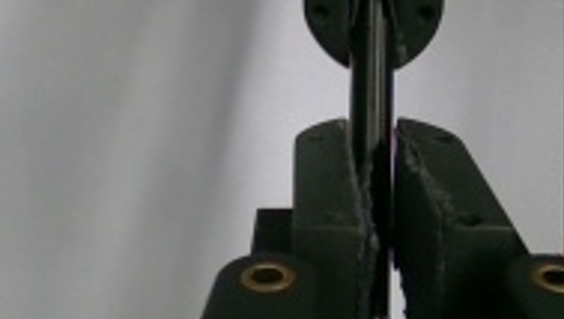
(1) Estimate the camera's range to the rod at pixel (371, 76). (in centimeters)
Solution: Approximately 9.5 centimeters.
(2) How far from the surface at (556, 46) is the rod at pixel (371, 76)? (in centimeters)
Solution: Approximately 16.1 centimeters.
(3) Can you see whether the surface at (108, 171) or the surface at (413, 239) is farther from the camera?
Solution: The surface at (108, 171).
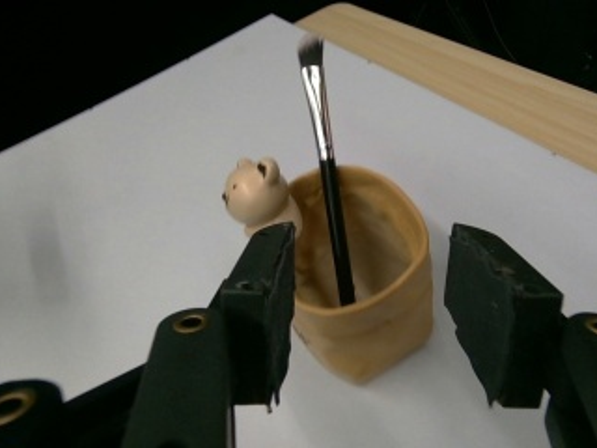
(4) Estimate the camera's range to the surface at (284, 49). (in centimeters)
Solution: Approximately 45.4 centimeters.
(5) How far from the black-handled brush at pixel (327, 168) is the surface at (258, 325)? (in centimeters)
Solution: Approximately 11.0 centimeters.
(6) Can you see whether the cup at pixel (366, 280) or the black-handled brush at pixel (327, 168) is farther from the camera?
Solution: The cup.
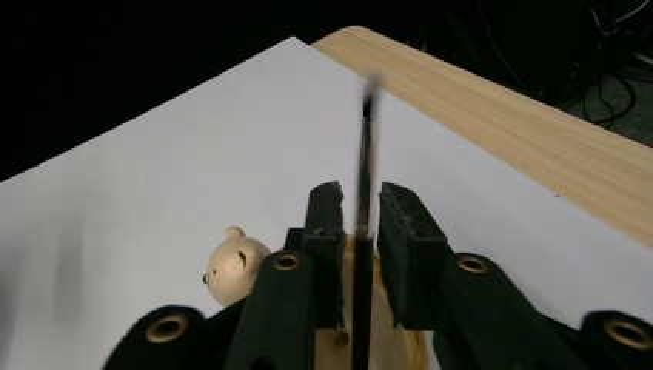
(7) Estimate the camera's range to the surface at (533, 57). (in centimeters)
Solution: Approximately 113.9 centimeters.
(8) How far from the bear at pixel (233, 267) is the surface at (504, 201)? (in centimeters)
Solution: Approximately 18.9 centimeters.
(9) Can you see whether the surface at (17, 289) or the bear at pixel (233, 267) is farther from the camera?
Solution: The surface at (17, 289).
